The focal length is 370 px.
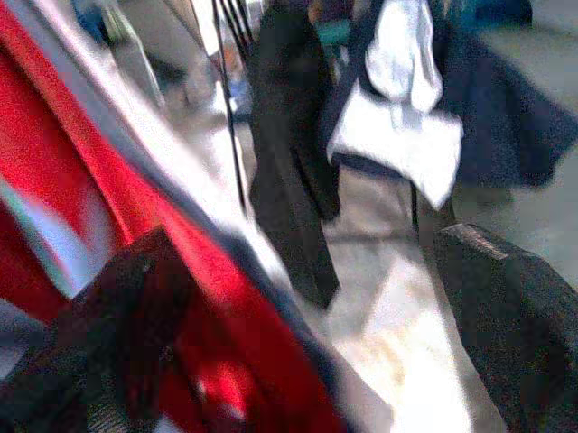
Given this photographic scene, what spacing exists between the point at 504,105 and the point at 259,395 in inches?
17.01

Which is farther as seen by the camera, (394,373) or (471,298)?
(394,373)

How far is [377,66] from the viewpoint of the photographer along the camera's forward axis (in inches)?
19.34

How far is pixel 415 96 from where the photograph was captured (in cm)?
45.8

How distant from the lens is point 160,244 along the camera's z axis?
0.255ft

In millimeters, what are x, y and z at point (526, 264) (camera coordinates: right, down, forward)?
(46, 10, 72)

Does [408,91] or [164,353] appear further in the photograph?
[408,91]

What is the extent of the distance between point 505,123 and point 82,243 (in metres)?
0.456

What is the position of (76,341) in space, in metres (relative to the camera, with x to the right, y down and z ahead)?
(-0.035, 0.021, 0.059)

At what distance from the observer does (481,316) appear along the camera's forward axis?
80 mm

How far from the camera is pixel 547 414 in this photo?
6.1 centimetres

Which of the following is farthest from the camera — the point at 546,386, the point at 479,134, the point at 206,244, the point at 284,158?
the point at 284,158

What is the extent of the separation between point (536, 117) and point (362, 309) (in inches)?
26.62

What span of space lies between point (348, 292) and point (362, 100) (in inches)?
24.15

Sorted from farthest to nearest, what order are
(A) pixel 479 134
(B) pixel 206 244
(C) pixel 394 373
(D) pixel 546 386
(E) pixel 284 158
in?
(C) pixel 394 373 > (E) pixel 284 158 > (A) pixel 479 134 > (B) pixel 206 244 > (D) pixel 546 386

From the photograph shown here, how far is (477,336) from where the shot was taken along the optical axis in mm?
83

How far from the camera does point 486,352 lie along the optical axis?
0.079 m

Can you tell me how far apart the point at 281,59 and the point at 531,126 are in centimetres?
31.8

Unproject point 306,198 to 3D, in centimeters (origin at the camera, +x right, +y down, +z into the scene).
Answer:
(2.5, -2.4, 59.8)

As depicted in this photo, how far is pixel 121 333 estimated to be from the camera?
61 mm

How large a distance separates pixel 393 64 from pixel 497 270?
461mm

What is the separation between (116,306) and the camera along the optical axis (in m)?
0.064

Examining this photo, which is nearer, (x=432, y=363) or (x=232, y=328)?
(x=232, y=328)
